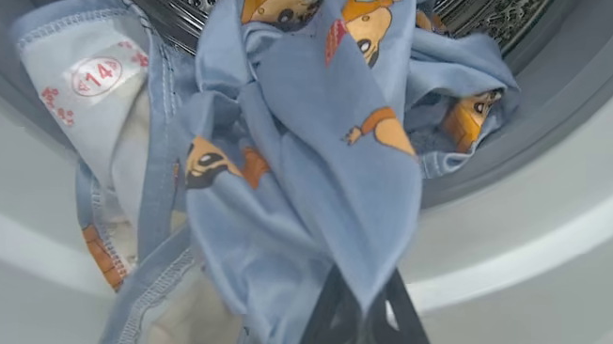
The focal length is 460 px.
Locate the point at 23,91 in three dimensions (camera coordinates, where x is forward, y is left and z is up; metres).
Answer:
(0.233, 0.127, 0.035)

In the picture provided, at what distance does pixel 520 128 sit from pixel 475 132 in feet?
0.086

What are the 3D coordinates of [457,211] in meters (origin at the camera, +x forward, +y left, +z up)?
(0.282, -0.096, -0.025)

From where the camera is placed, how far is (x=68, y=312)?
12.34 inches

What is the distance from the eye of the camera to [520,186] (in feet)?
0.877

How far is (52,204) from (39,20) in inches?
4.32

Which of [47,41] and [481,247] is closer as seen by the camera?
[47,41]

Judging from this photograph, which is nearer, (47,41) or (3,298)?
(47,41)

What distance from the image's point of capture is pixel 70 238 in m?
0.295

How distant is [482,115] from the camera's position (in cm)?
23.8

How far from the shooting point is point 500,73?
0.770 feet

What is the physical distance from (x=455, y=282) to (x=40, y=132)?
26.2 centimetres

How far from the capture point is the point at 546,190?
26.7 cm

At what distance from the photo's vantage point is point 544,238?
287 mm

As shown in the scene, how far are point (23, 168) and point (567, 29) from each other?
0.291 m

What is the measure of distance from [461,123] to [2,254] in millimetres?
267

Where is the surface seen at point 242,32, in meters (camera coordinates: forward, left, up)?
(0.220, 0.028, 0.062)

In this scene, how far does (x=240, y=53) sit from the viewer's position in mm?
214

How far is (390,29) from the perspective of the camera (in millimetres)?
188

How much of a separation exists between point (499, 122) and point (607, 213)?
0.099 meters
